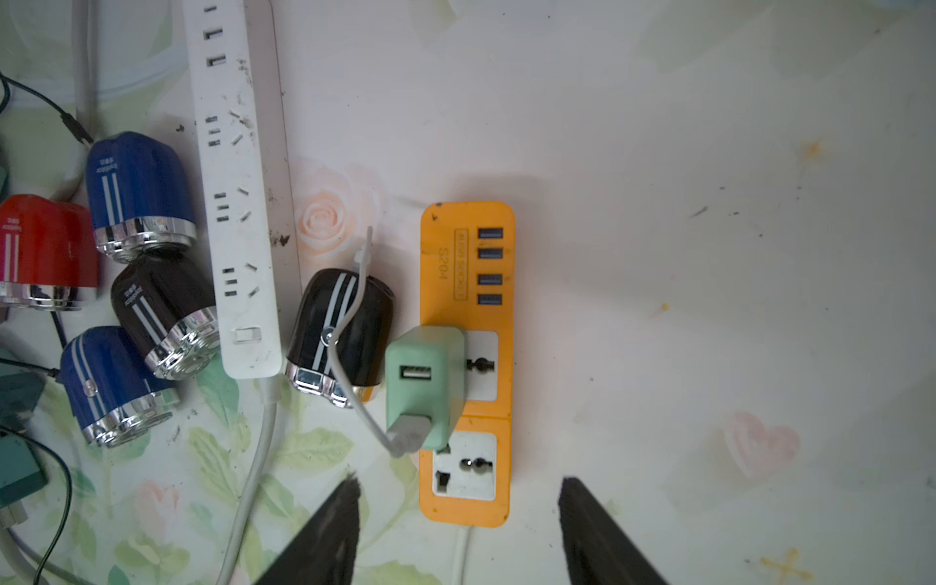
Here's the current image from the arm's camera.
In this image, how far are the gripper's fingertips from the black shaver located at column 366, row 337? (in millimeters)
approximately 107 millimeters
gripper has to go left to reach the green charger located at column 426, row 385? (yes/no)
yes
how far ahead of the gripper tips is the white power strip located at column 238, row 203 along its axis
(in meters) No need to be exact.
approximately 0.14 meters
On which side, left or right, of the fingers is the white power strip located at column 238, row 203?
left
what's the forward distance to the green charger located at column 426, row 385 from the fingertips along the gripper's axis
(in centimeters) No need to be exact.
approximately 4 centimeters
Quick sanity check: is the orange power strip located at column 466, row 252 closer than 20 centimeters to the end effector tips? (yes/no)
yes
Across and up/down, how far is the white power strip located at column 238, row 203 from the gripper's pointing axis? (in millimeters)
left: 133 millimeters, up: 52 millimeters
